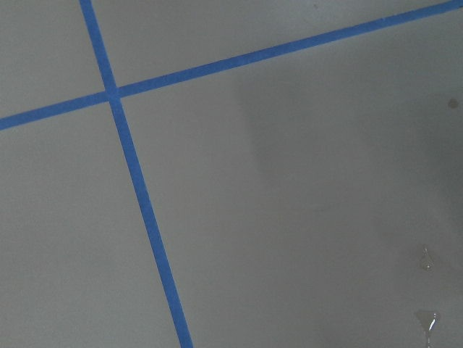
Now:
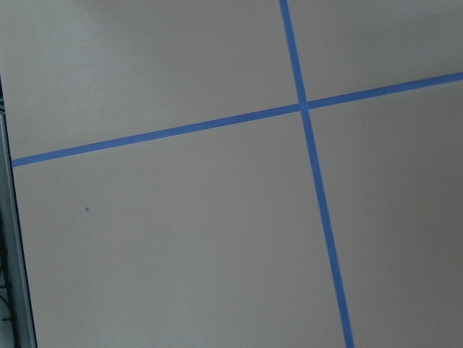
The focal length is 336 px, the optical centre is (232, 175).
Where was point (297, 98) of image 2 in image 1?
[103, 84]
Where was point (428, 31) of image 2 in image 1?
out of view
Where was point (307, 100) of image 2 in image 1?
[117, 86]
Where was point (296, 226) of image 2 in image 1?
[119, 264]
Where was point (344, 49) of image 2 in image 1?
[161, 16]
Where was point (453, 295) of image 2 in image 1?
[332, 322]
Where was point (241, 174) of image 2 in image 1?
[30, 199]
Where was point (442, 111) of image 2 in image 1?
[291, 88]
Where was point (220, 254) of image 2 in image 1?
[7, 324]
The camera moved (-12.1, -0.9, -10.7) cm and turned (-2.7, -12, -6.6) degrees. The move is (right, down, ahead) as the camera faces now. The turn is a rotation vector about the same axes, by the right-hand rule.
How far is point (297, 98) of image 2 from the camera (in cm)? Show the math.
In image 1: (103, 84)
Lens distortion: small
Without the rotation = (103, 84) rotated by (2.7, 12, 6.6) degrees = (189, 62)
Shift in x = 189 − 297 = -108 px
Pixels from centre = 189 − 232 = -43 px
Depth = (focal length × move right − pixels from centre × move ahead) ÷ shift = (336 × (-12.1) − (-43) × (-10.7)) ÷ (-108) = (-4065.6 − 460.1) ÷ (-108) = -4525.7 ÷ (-108) = 41.9 cm
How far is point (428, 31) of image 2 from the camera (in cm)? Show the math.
In image 1: out of view, so can't triangulate
Depth by eye ≈ 40.6 cm
